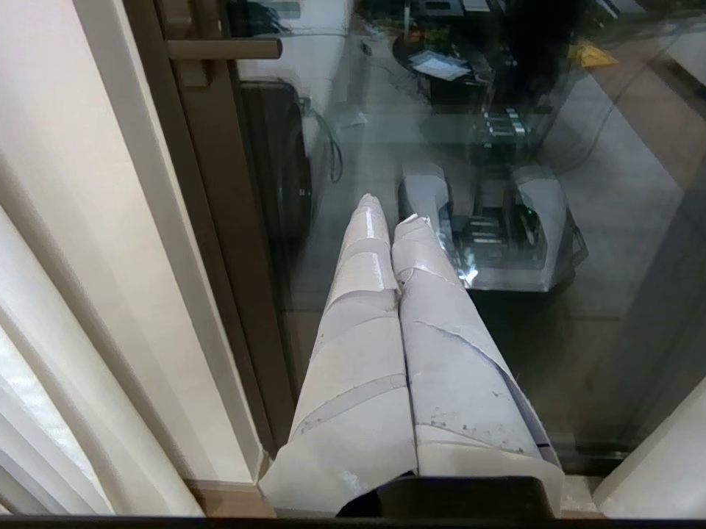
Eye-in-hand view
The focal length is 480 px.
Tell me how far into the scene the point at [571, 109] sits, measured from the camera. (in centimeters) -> From the lens, the point at [571, 109] is about 61.9 cm away.
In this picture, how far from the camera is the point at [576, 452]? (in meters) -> Seen from the camera, the point at [576, 452] lies at a depth of 1.179 m.
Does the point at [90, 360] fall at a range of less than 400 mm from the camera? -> no
